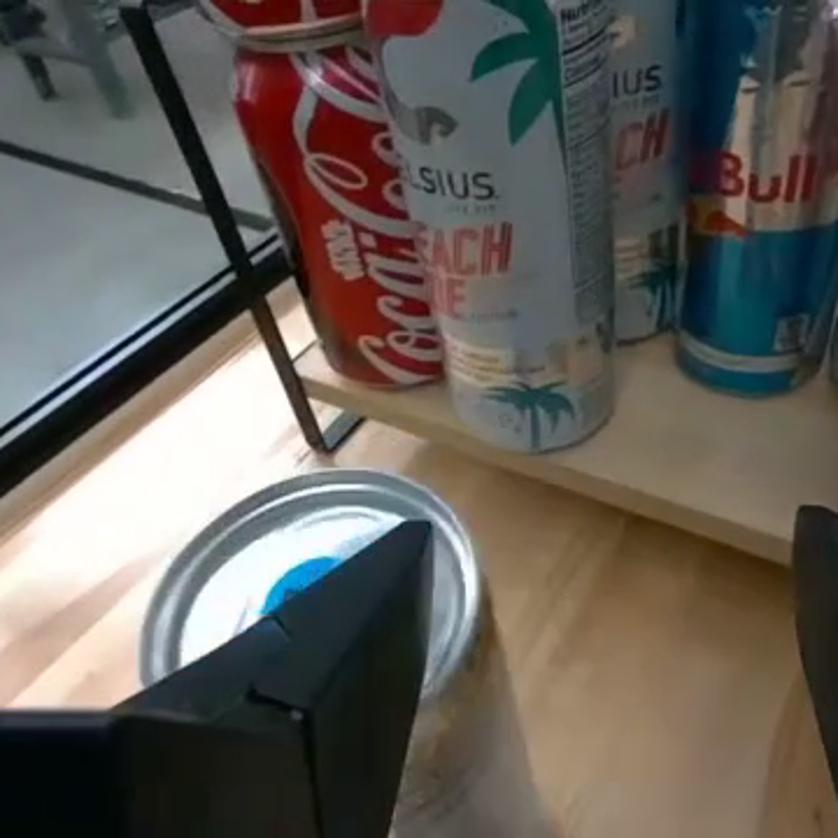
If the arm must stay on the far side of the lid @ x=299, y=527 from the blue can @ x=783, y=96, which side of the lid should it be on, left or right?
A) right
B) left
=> B) left
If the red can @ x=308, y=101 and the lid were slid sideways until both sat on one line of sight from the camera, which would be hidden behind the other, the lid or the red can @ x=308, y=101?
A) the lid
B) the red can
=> B) the red can
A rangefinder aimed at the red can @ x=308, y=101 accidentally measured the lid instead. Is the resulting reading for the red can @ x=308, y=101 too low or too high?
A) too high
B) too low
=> B) too low
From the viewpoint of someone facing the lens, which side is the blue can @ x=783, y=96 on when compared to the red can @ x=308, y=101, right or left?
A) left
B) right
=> A) left
